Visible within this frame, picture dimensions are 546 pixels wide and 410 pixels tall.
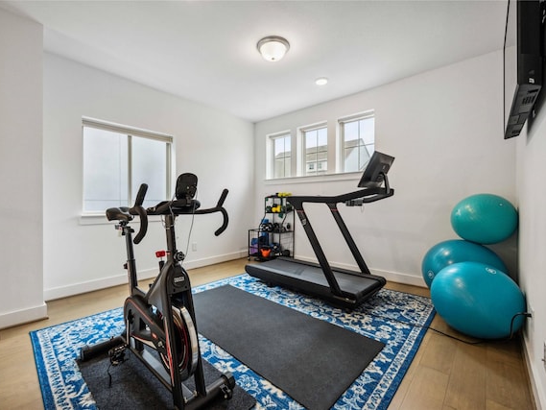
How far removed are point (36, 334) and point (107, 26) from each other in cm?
280

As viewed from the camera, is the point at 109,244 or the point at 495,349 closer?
the point at 495,349

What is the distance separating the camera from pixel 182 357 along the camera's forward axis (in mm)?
1234

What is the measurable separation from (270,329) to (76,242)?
252 centimetres

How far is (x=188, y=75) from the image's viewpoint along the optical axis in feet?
10.5

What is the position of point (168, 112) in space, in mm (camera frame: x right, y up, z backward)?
(-1619, 1419, -3726)

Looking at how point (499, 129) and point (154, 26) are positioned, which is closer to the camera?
point (154, 26)

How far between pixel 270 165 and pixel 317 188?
51.3 inches

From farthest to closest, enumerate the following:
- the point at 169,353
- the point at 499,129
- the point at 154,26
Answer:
the point at 499,129 > the point at 154,26 > the point at 169,353

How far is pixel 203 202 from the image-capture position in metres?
4.17

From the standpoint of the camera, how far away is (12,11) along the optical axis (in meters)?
2.10

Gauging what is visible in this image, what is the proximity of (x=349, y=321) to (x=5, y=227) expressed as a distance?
3.17m

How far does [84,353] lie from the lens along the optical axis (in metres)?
1.61

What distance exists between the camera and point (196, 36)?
244 centimetres

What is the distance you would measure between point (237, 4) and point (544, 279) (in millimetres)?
2767

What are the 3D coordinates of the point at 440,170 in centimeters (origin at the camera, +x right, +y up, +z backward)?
(207, 43, -310)

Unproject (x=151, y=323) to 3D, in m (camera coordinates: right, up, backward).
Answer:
(-0.67, -0.65, -1.32)

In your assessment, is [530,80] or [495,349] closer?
[530,80]

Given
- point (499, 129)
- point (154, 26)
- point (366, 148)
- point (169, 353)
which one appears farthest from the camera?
point (366, 148)

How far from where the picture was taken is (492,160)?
279cm

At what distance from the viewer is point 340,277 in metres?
2.90

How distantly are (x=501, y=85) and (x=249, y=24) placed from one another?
9.05 feet

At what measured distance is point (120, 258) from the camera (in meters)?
3.18
